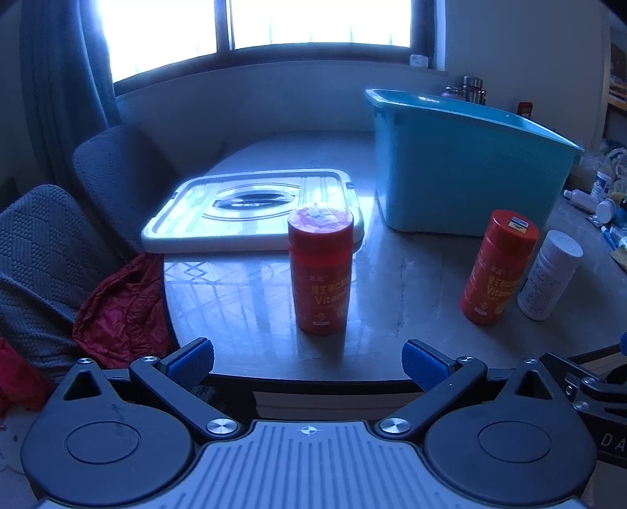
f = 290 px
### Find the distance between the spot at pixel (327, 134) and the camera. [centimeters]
It's 82.1 cm away.

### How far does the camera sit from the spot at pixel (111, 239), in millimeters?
About 641 mm.

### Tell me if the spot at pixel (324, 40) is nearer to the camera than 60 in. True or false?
true

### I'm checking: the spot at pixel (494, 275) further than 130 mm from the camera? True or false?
true

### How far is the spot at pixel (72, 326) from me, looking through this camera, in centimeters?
48.7 cm or so.

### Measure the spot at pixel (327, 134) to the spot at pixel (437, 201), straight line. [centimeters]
Roughly 59.1 cm.

